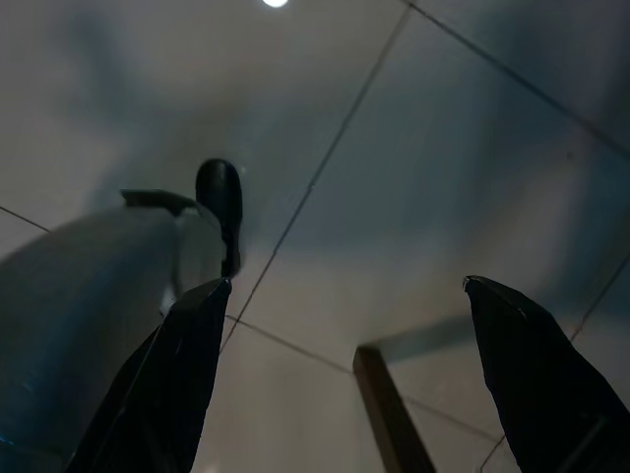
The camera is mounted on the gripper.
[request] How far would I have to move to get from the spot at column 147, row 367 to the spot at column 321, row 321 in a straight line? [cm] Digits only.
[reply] 56.4
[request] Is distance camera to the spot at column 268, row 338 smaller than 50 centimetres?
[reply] No.
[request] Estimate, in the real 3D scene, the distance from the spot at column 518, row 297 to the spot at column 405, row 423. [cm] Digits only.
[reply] 45.1
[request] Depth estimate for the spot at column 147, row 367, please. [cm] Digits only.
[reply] 7.3
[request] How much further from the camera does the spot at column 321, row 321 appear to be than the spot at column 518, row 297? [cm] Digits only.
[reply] 53.0
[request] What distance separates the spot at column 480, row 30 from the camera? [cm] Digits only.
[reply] 56.9
